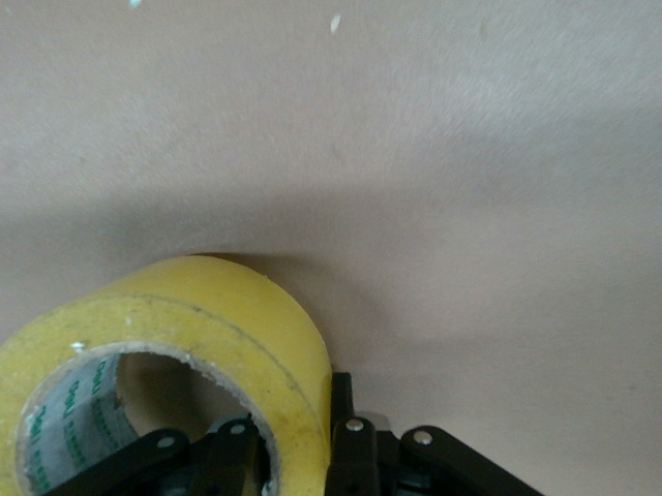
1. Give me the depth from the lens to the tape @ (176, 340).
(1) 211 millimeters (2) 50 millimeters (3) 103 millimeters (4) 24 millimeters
3
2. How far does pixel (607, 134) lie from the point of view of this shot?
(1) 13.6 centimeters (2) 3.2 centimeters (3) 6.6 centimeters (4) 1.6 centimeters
1
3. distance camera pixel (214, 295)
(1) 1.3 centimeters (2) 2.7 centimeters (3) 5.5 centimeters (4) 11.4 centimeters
4
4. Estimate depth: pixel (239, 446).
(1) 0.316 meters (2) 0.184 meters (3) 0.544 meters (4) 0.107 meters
4
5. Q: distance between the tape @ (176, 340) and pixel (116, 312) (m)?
0.017 meters
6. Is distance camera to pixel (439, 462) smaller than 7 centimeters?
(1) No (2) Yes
1
